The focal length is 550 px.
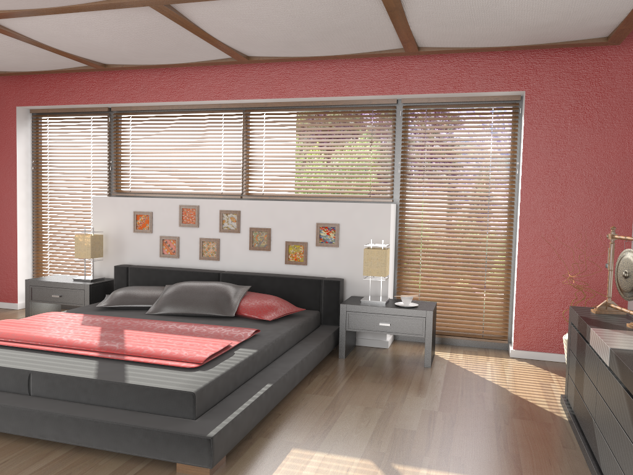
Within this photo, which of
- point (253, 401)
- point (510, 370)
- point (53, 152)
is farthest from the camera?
point (53, 152)

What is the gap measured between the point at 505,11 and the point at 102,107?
4001 mm

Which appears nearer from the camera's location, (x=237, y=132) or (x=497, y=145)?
(x=497, y=145)

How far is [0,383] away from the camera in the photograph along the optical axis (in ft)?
9.20

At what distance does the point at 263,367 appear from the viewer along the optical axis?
3301mm

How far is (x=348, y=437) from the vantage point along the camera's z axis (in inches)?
110

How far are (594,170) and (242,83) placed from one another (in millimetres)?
3000

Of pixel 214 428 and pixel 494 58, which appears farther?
pixel 494 58

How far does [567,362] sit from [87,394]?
2700 millimetres

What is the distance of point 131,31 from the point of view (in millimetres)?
3789

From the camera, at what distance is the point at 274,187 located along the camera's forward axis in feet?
16.6

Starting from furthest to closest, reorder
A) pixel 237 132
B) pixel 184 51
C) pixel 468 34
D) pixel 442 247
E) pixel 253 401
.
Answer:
pixel 237 132 > pixel 442 247 > pixel 184 51 > pixel 468 34 > pixel 253 401

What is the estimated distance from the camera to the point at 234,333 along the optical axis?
3.51 meters

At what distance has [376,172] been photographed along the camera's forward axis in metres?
4.79

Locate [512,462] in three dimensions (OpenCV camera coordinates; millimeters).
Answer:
(916, 1052, 2559)

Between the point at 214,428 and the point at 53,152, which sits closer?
the point at 214,428

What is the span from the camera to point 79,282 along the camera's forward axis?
4.94m

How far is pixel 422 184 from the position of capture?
4.71m

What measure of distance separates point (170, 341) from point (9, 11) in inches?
93.0

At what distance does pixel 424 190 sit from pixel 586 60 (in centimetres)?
155

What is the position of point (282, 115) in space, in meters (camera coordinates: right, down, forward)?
(-0.31, -1.13, 5.08)

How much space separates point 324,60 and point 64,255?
3392mm

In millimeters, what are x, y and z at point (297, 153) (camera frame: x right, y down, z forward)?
(-177, -767, 4985)
